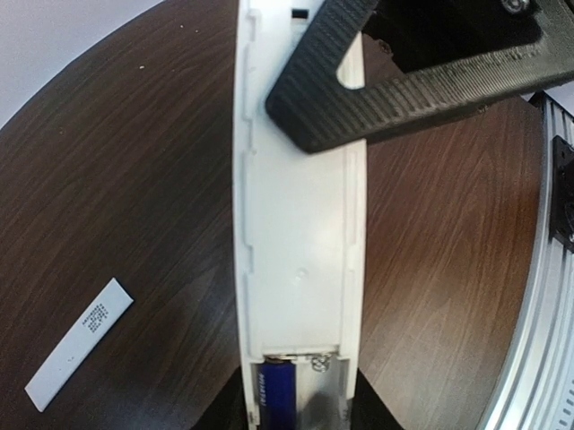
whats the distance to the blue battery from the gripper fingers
about 2.6 centimeters
